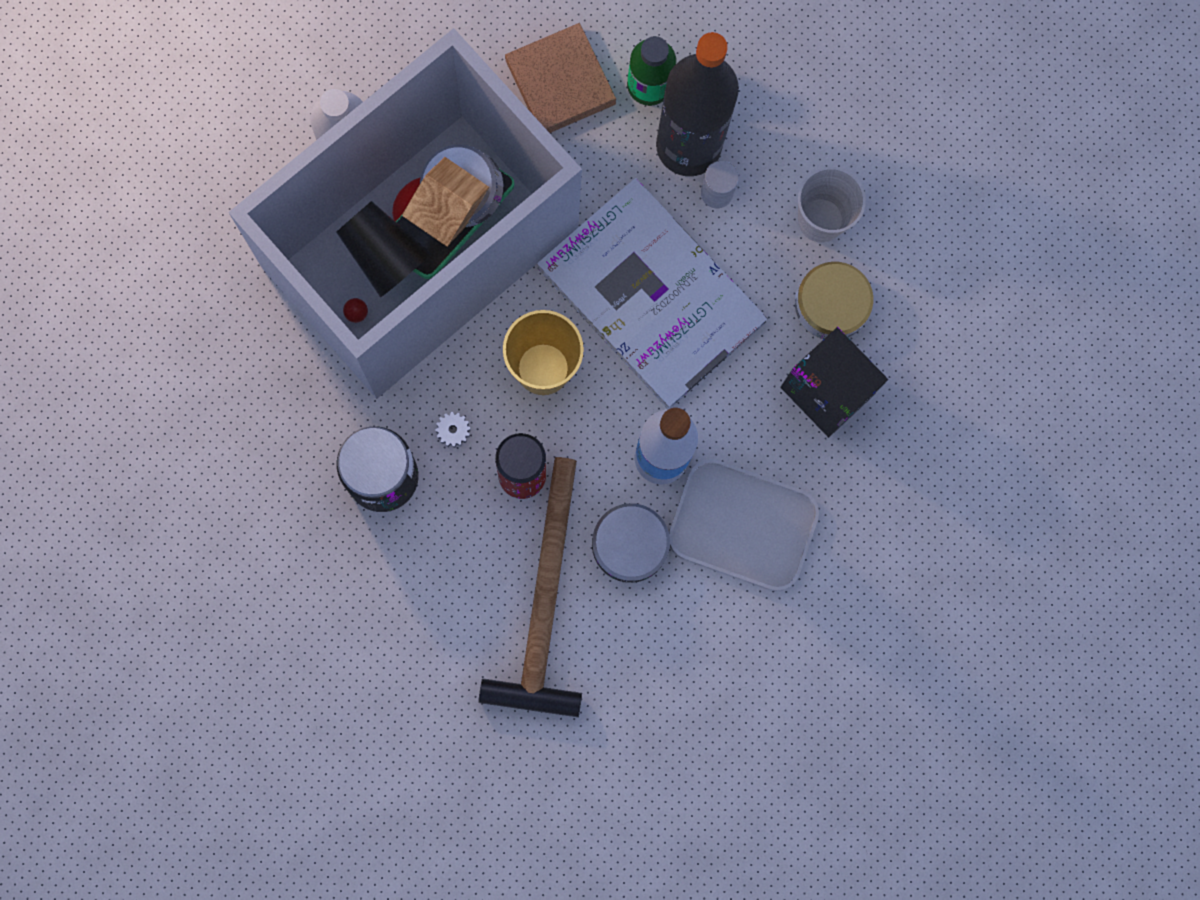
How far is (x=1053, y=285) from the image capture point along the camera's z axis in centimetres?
208.7

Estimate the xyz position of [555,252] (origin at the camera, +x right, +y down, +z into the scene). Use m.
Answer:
(-0.050, -0.222, 2.055)

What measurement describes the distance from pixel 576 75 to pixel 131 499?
2.268ft

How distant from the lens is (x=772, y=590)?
2.020 meters

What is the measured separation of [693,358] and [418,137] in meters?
0.394

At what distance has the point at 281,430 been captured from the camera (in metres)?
2.035

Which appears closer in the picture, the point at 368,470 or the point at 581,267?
the point at 368,470

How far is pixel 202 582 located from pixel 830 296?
0.763 metres

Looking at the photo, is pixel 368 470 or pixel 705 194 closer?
pixel 368 470

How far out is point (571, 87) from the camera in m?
2.084

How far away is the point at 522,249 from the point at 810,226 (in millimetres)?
321

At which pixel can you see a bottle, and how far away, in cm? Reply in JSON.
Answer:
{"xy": [650, 70], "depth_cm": 201.9}

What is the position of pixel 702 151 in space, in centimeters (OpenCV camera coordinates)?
(11.3, -32.8, 200.7)

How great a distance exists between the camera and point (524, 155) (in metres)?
1.972

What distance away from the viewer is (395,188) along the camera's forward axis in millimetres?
2079

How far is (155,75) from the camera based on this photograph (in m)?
2.095

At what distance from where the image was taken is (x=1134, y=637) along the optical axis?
2026 millimetres
